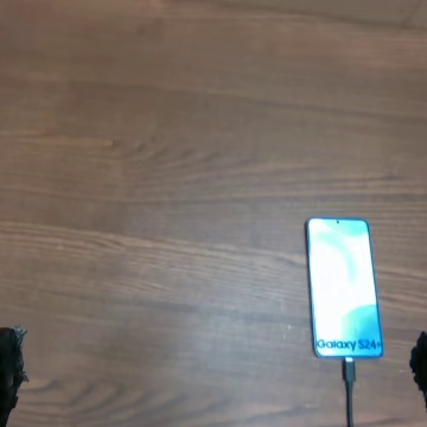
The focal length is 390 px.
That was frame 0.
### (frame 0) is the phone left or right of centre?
right

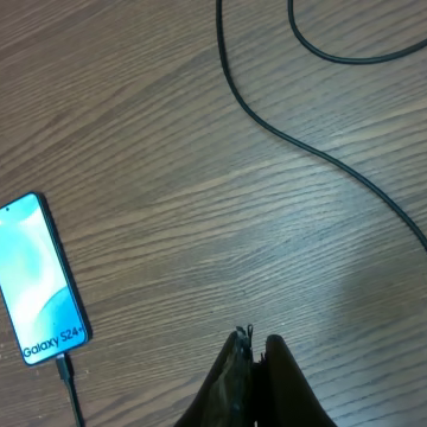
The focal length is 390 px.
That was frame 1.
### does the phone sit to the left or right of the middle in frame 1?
left

